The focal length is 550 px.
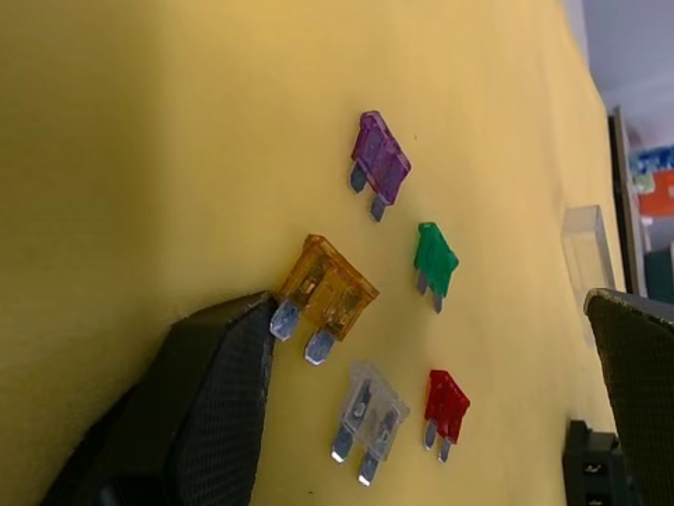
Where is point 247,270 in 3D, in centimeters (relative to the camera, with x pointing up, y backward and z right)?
(-0.3, -9.2, -1.5)

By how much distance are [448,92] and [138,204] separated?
135 mm

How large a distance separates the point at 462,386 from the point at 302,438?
81mm

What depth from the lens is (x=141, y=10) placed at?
8.1cm

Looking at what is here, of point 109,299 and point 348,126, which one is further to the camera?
point 348,126

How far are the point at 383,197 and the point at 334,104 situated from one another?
25 mm

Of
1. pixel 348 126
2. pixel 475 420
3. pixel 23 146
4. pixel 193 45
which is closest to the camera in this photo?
pixel 23 146

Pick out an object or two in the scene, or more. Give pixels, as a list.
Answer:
- clear cover (586, 245)

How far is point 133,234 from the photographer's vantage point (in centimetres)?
7.4

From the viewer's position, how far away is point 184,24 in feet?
0.287

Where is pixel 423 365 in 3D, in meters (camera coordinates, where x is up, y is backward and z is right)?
(-0.030, -0.144, 0.023)

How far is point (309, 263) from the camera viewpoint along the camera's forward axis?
0.104m

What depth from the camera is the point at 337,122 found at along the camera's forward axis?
4.77 inches

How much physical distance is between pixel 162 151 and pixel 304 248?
3.4cm

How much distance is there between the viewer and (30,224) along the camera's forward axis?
64 millimetres

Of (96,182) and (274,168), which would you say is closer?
(96,182)

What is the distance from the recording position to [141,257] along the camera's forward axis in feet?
0.245

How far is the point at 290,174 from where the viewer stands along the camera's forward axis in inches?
4.15
